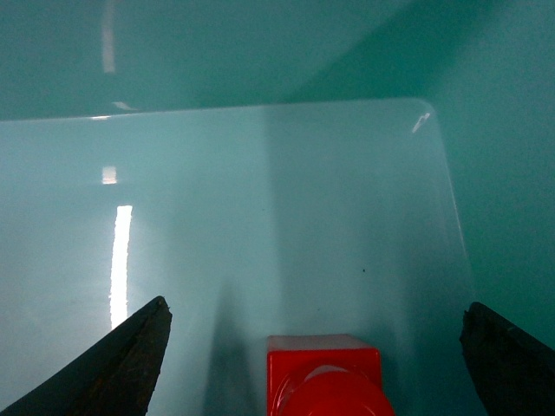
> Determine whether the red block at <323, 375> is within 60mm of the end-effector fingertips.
yes
